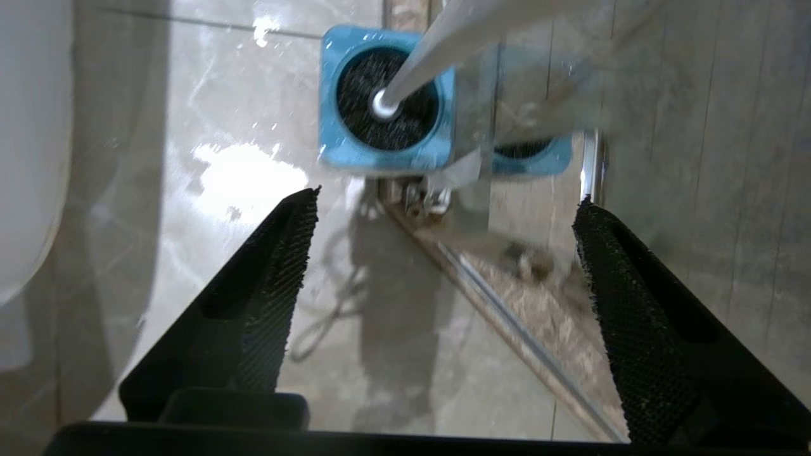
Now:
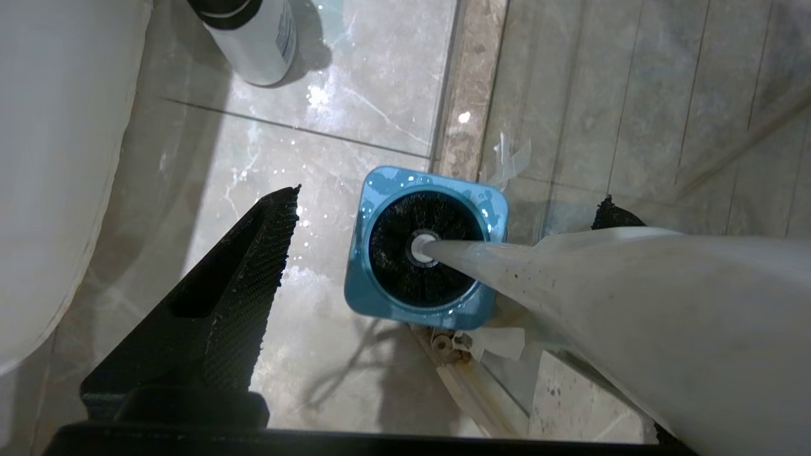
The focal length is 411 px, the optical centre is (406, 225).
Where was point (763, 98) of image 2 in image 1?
out of view
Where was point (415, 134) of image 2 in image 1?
[364, 21]
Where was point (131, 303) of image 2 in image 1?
[119, 218]
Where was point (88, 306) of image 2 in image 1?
[76, 227]
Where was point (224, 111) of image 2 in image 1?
[170, 18]
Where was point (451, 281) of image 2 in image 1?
[413, 129]
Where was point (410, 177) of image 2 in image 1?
[364, 36]
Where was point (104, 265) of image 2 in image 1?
[83, 186]
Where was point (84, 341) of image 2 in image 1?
[81, 260]
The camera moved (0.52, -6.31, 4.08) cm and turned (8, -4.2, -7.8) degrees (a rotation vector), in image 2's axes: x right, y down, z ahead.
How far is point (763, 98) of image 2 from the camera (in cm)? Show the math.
Same point in image 1: out of view, so can't triangulate
Depth ≈ 46.7 cm
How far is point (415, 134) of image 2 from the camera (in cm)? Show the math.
Same point in image 1: (364, 21)
Lens distortion: small
Without the rotation = (364, 21) rotated by (-8, 4.2, 7.8) degrees = (418, 87)
Parallax in y = 87 − 134 = -47 px
Pixels from centre = 87 − 225 = -138 px
Depth = (focal length × move down − pixels from centre × move ahead) / parallax = (411 × (-6.31) − (-138) × 4.08) / (-47) = (-2593.41 − (-563.04)) / (-47) = -2030.37 / (-47) = 43.2 cm
